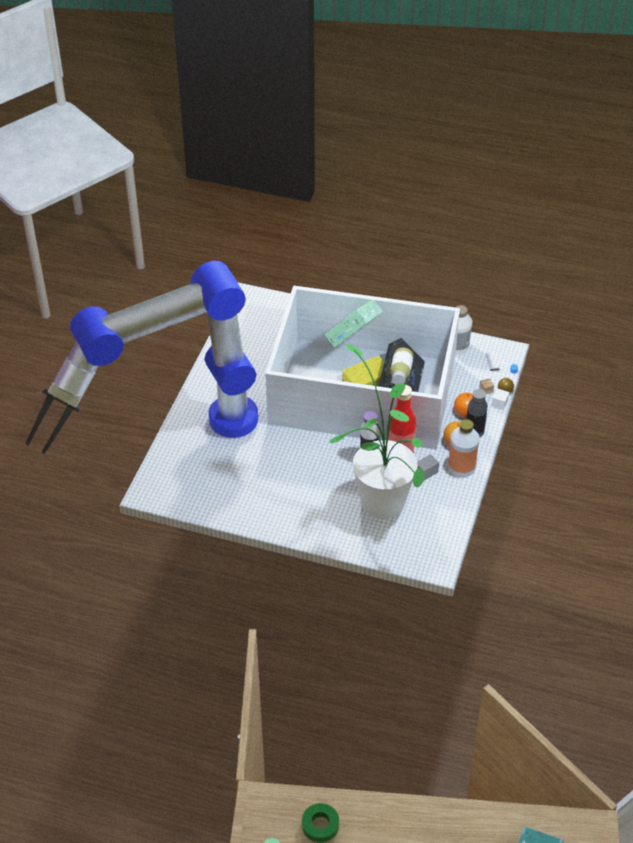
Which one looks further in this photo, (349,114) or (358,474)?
(349,114)

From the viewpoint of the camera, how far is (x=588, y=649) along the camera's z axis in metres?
3.860

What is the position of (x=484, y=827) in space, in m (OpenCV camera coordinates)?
(0.297, 0.721, 2.556)

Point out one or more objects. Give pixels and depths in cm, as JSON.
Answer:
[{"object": "block", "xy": [487, 385], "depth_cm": 342.1}]

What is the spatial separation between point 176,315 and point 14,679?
4.187 ft

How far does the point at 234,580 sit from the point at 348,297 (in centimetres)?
99.4

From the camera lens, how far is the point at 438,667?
3825mm

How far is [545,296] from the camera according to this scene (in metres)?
4.811

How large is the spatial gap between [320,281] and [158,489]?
177.9 cm

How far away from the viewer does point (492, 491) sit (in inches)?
166.84

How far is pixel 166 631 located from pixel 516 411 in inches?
51.54

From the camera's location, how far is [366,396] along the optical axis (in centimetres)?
323.7

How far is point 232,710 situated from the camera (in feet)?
12.262

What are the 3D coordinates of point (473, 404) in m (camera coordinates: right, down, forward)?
(0.357, -0.038, 3.274)

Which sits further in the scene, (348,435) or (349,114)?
(349,114)

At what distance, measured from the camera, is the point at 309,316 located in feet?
11.480

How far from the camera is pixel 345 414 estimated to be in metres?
3.294

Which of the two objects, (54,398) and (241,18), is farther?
(241,18)
